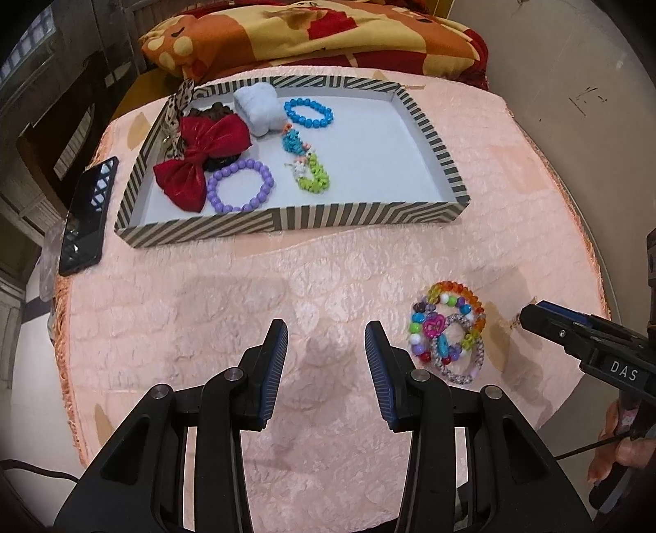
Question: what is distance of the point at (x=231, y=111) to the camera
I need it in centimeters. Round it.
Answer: 25 cm

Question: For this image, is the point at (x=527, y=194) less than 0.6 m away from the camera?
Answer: Yes

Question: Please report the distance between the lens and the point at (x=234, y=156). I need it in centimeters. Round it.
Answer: 23 cm

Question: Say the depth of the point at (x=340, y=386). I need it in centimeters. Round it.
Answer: 17 cm

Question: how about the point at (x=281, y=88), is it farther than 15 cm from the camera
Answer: Yes

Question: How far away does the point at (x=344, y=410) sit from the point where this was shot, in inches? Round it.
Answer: 7 in

